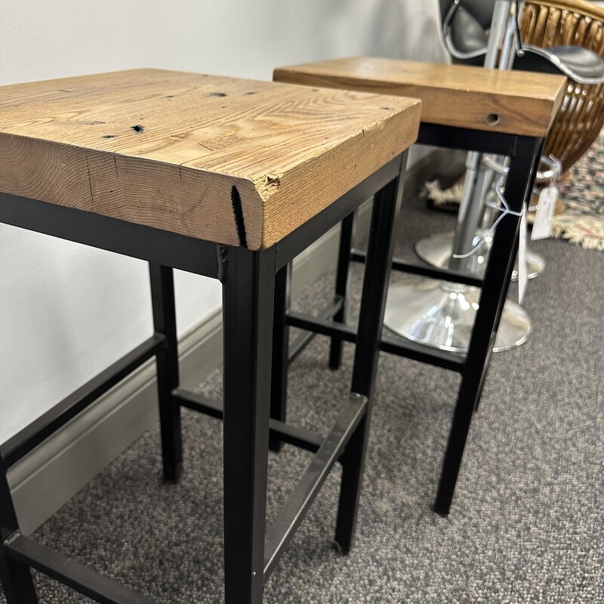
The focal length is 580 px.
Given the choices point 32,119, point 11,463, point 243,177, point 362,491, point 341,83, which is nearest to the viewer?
point 243,177

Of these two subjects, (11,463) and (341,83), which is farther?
(341,83)

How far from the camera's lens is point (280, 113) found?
0.52 m

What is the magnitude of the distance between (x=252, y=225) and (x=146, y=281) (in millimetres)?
710

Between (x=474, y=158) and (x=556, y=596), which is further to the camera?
(x=474, y=158)

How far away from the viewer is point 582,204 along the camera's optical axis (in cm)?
236

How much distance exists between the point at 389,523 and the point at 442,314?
67 centimetres

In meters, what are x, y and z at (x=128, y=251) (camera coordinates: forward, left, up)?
(0.41, 0.12, 0.04)

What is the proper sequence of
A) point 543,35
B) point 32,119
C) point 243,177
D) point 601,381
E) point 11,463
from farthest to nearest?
point 543,35 → point 601,381 → point 11,463 → point 32,119 → point 243,177

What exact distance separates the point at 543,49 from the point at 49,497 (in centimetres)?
150

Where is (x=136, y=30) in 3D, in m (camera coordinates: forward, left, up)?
(0.86, 0.25, 0.40)

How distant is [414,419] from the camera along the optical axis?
1160 millimetres

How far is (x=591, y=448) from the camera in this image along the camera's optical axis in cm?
111

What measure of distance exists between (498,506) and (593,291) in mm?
993

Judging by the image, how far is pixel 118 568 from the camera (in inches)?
32.1

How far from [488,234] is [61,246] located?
4.20 ft

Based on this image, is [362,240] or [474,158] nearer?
[474,158]

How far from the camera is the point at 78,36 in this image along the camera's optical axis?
760mm

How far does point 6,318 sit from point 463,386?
67cm

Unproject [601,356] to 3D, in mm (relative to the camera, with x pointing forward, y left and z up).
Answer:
(1401, -727, -133)

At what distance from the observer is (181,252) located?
1.29ft

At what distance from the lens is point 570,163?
206cm

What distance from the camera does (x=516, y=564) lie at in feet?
2.82
